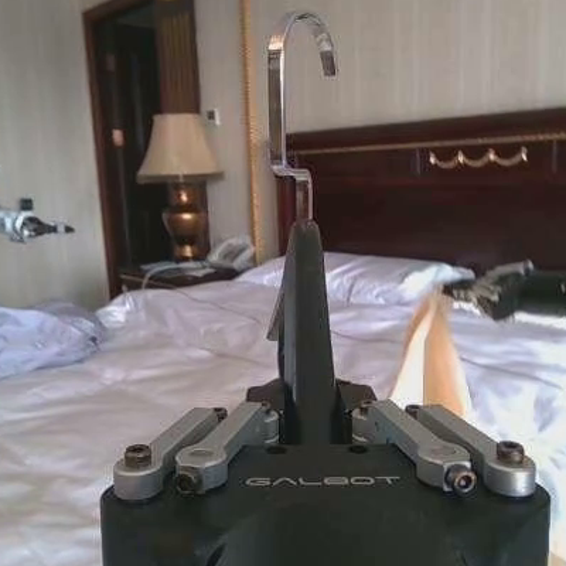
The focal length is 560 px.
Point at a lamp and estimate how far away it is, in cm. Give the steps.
Location: (180, 159)
Edge pixels: (169, 232), (188, 114)
Size in pixels = √((188 − 169)² + (232 − 114)²) = 120 px
Real size ≈ 59.2 cm
Depth = focal length × real size / size in pixels = 560 × 59.2 / 120 = 276.3 cm
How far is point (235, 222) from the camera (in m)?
2.937
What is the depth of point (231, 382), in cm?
117.3
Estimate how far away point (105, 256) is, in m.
3.969
